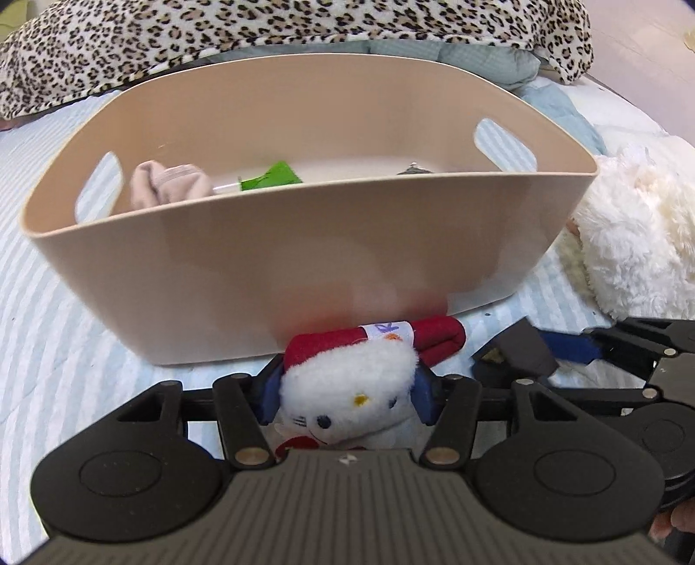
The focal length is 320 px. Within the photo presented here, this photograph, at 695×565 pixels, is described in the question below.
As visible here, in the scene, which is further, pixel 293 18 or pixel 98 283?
pixel 293 18

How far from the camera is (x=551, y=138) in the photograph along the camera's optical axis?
0.170 meters

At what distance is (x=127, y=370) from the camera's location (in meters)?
0.155

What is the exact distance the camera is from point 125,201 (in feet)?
0.601

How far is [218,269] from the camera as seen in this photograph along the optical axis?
0.335 feet

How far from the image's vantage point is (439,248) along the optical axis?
0.126 meters

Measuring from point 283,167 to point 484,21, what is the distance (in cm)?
49.6

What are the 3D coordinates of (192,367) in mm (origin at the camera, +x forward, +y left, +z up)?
(163, 88, -47)

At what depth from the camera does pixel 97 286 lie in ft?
0.308

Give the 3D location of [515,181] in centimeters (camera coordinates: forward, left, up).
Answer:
(10.6, -6.2, 3.8)

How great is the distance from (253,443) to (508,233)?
0.425ft

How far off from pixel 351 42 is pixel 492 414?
61.8 cm

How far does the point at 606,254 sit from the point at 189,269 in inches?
9.61

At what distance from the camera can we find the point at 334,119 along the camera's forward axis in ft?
0.858

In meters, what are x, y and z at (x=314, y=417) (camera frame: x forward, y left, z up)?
(0.114, 0.013, -0.051)

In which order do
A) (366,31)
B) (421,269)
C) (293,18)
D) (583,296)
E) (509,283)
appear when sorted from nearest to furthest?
(421,269) → (509,283) → (583,296) → (293,18) → (366,31)

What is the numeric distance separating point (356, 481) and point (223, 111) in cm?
26.9

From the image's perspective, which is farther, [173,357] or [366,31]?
[366,31]

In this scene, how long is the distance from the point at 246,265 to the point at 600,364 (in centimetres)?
24.6

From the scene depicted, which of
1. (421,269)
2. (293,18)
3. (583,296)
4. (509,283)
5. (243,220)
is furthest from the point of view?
(293,18)

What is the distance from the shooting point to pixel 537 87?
52.9cm

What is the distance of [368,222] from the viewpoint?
0.336 feet

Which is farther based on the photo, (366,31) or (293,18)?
(366,31)
